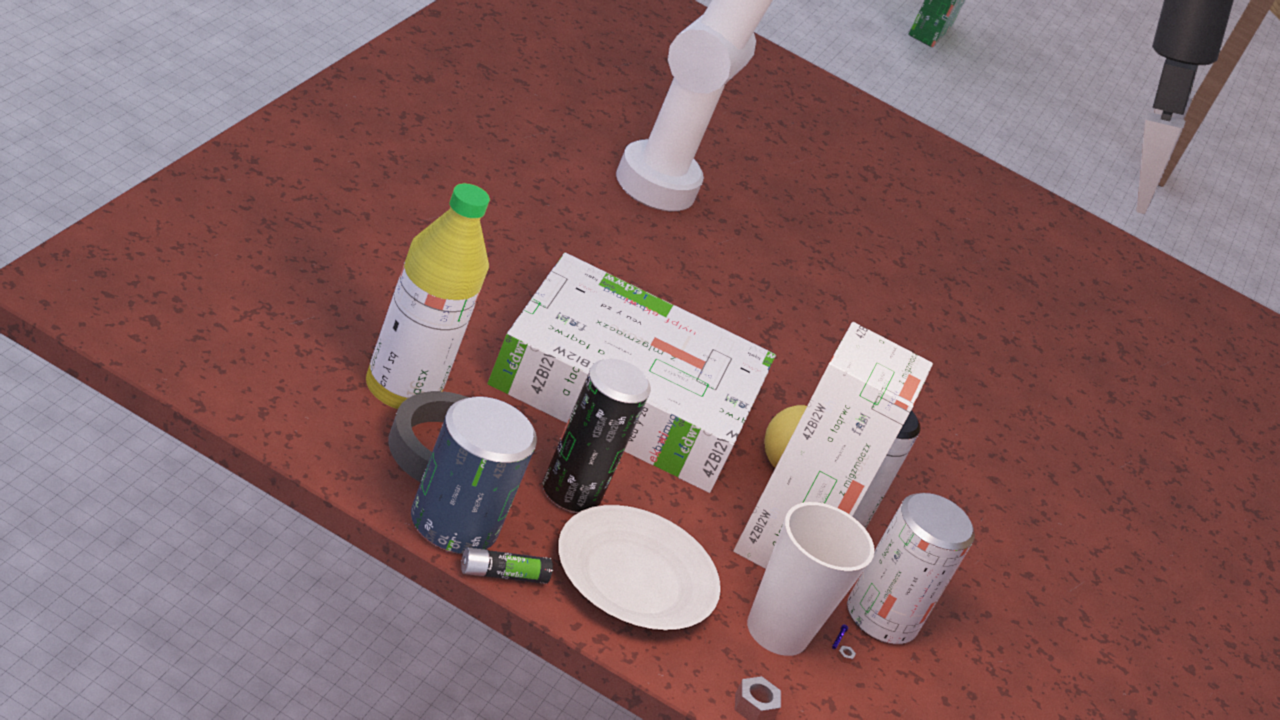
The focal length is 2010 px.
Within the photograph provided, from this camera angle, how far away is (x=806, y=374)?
198.1 cm

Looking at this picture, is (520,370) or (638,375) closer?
(638,375)

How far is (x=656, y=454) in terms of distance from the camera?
1777 millimetres

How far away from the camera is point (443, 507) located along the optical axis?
1.581m

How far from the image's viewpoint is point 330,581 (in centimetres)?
244.8

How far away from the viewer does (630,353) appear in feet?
5.907

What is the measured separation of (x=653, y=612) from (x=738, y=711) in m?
0.110

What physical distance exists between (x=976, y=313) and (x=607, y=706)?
67.3 centimetres

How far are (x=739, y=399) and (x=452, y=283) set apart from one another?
30.5 cm

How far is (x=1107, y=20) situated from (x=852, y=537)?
3395 mm

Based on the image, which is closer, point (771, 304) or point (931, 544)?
point (931, 544)

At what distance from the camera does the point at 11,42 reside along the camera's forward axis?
3.114 metres

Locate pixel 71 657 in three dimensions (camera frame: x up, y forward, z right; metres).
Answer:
(-0.328, 2.221, -0.628)

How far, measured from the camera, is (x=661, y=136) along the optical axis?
82.67 inches

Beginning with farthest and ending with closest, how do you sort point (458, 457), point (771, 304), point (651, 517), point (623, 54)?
point (623, 54), point (771, 304), point (651, 517), point (458, 457)

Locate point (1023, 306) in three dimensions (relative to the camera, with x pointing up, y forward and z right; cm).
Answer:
(5.9, 223.5, 42.6)

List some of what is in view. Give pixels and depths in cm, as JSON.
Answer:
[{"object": "battery", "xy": [506, 565], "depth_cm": 159.2}]

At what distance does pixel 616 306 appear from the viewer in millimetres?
1851
